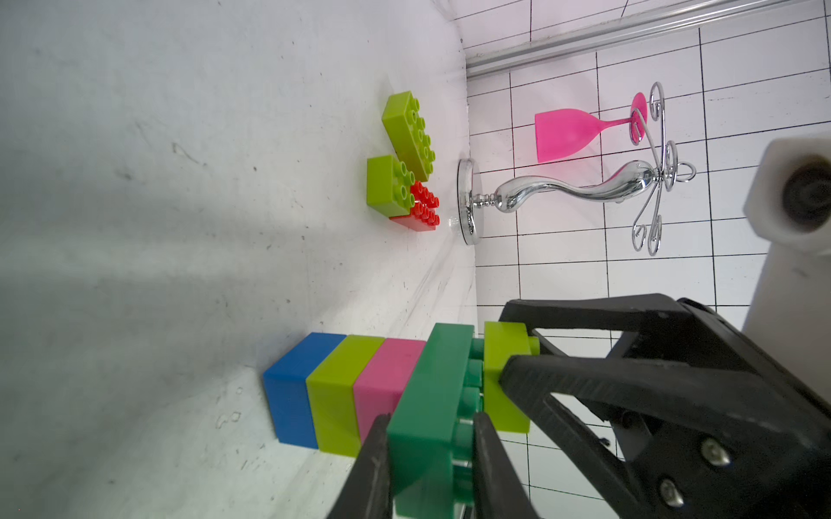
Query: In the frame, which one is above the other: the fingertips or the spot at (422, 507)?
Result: The fingertips
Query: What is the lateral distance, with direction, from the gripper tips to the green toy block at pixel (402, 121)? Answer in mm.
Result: 21 to the left
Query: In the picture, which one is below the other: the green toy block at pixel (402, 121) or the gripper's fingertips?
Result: The gripper's fingertips
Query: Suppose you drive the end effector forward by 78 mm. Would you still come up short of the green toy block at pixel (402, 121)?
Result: Yes
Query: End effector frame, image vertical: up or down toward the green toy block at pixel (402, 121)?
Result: up
